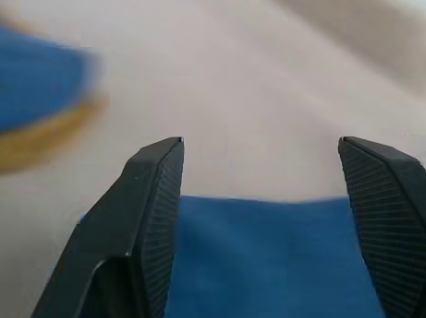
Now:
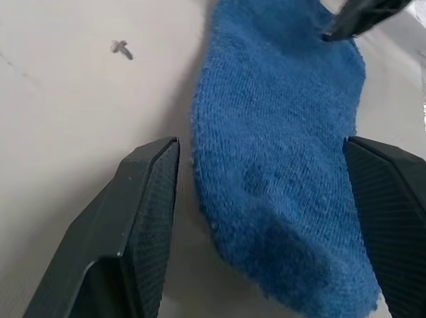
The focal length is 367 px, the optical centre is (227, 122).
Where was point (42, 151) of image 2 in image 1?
out of view
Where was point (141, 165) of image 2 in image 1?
on the gripper
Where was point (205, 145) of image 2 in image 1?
out of view
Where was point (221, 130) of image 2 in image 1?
out of view
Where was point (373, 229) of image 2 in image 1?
on the gripper
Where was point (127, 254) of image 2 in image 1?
on the gripper
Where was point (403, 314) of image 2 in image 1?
on the gripper
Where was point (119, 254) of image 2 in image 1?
on the gripper
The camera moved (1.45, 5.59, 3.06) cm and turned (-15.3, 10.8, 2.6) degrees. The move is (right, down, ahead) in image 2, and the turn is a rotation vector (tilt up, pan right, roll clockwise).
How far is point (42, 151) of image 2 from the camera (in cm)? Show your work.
In image 1: out of view, so can't triangulate
Depth by eye ≈ 9.2 cm
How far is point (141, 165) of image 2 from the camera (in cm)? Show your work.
In image 1: it moves with the camera, so can't triangulate
Depth by eye ≈ 8.2 cm
